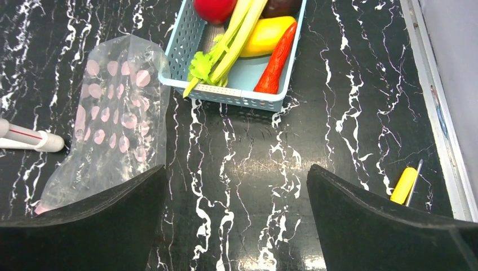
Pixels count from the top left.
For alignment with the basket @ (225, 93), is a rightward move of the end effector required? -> no
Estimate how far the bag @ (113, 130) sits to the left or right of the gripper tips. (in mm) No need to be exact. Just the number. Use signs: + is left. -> 206
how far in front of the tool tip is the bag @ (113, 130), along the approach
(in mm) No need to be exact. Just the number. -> 192
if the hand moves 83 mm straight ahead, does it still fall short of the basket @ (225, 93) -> yes
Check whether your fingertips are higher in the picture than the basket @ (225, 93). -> no
